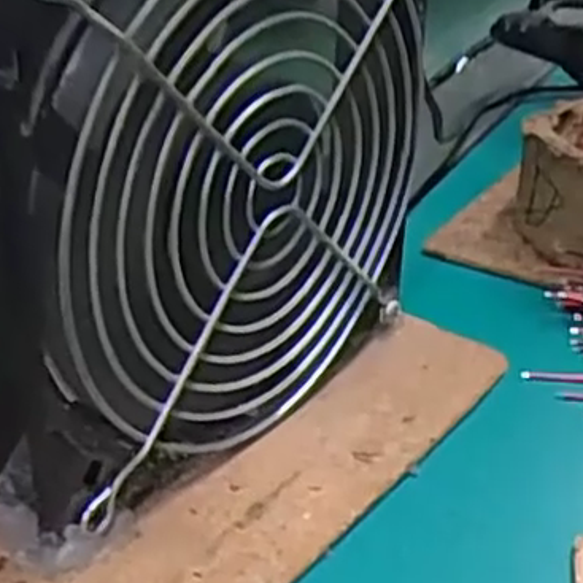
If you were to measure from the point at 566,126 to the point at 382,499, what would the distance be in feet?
0.591

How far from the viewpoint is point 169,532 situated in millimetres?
209

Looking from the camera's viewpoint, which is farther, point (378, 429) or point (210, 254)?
point (378, 429)

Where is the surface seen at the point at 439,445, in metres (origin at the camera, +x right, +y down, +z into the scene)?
(0.035, 0.036, 0.236)

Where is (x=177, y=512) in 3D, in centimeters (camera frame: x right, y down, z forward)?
(-2.4, 4.7, 21.5)

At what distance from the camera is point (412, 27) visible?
0.228 meters

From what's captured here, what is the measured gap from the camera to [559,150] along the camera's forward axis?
0.296 m

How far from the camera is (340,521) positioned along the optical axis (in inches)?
8.41

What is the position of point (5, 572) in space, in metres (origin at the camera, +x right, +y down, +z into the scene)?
(-0.055, 0.054, 0.199)

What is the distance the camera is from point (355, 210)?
0.773 feet

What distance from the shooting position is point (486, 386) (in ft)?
0.844

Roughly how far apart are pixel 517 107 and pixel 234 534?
296 mm

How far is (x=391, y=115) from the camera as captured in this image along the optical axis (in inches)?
9.21

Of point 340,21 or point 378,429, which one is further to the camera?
point 378,429

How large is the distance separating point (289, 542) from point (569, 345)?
11.1cm

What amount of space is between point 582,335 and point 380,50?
0.107 meters

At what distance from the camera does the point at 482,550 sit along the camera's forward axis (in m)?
0.213

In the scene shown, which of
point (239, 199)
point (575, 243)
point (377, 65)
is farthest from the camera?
point (575, 243)

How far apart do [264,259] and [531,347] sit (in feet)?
0.326

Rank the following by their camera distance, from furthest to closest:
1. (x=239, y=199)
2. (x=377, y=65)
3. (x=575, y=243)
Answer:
(x=575, y=243), (x=377, y=65), (x=239, y=199)

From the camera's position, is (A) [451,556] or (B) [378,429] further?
(B) [378,429]

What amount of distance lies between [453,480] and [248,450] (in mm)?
47

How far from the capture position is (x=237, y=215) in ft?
0.670
